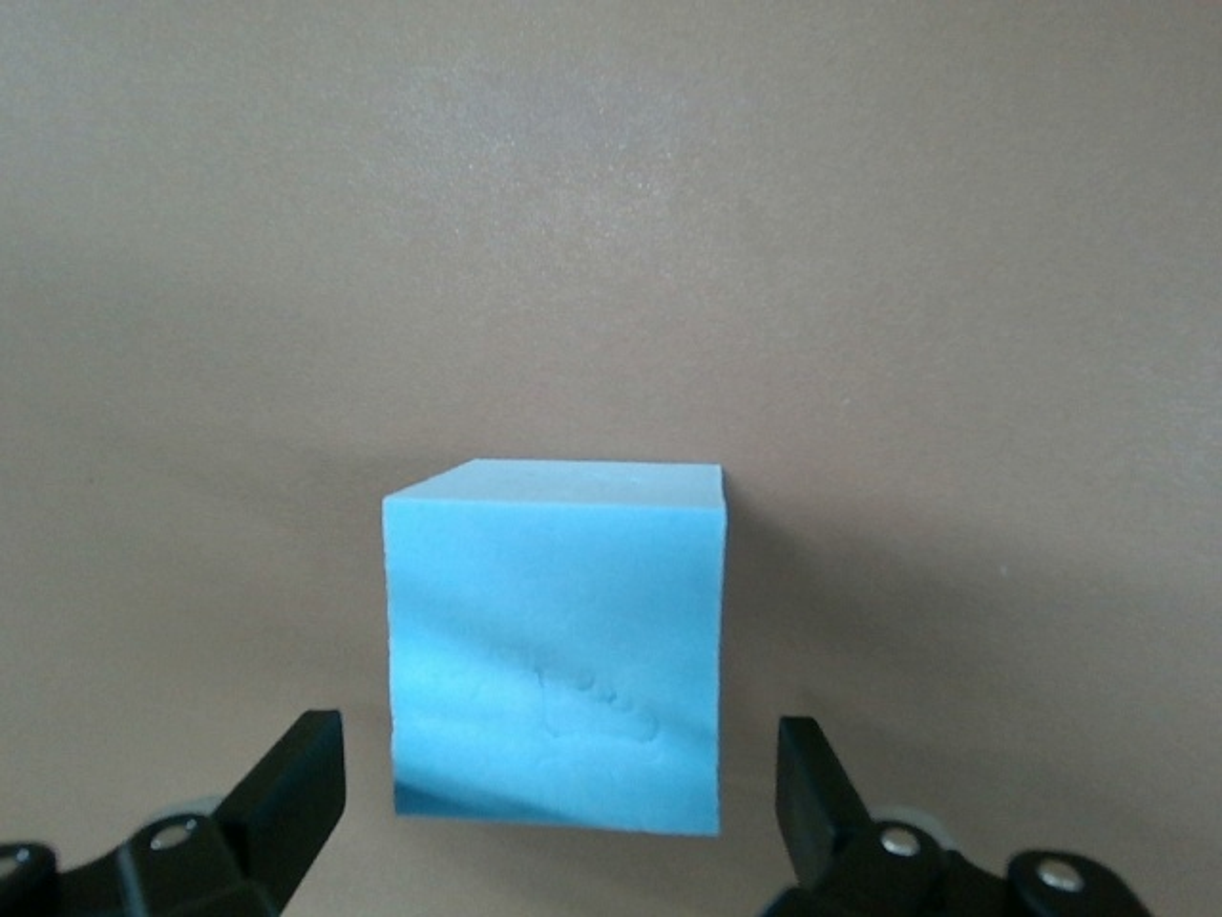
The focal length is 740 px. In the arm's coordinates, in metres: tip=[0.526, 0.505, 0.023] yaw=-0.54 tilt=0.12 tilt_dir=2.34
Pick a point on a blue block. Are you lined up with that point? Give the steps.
Blue block: at (554, 587)
Where the gripper would land: (567, 730)
Gap right in the image: about 0.005 m
Gap up in the image: about 0.043 m
Image right, in the arm's axes = (cos(yaw), sin(yaw)) = (cos(-0.54), sin(-0.54)) = (0.858, -0.514)
Image up, in the arm's axes = (-sin(yaw), cos(yaw)) = (0.514, 0.858)
Move = gap right * image right + gap up * image up = 0.005 * (0.858, -0.514) + 0.043 * (0.514, 0.858) = (0.026, 0.034) m
Target = tip + move = (0.526, 0.505) + (0.026, 0.034) = (0.552, 0.539) m
Length of the move = sqrt(0.026^2 + 0.034^2) = 0.043 m
Lined up (within 0.02 m)? 0.043 >= 0.02, so no
